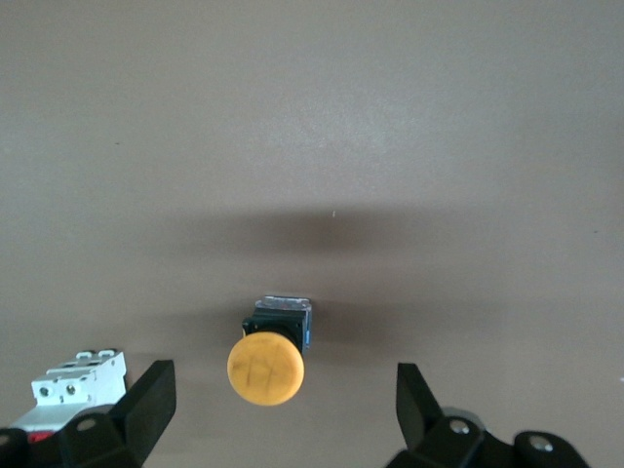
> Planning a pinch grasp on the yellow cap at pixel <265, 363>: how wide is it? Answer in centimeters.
About 3.9 cm.
